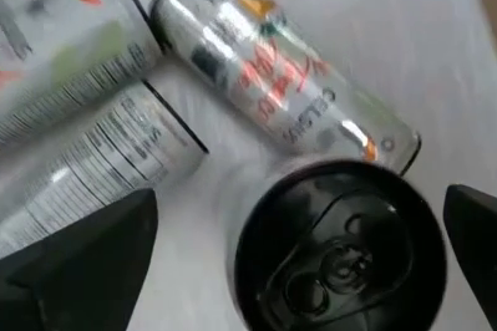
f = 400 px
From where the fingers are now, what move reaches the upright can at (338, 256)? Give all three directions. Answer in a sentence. The hand-frame displacement from the fingertips to the upright can at (338, 256) is 0.9 cm right, 0.7 cm down and 1.0 cm back.
